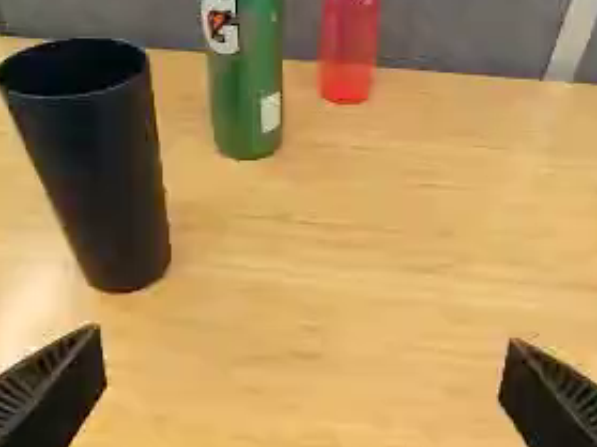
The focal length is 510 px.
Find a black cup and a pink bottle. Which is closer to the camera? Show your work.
Black cup: at (95, 170), depth ≈ 31.7 cm
Pink bottle: at (347, 31), depth ≈ 57.9 cm
Comparison: 31.7 < 57.9
Closer: black cup
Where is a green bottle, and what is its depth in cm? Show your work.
Pixel: (245, 56)
Endpoints: (204, 33), (281, 33)
Apparent size = 281 - 204 = 77 px
Real size ≈ 7.0 cm
Distance = focal length * real size / apparent size = 510 * 7.0 / 77 = 46.4 cm
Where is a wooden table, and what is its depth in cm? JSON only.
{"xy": [392, 210], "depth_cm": 48.5}
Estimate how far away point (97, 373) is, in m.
0.176
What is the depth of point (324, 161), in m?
0.544
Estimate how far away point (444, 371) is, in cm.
35.5
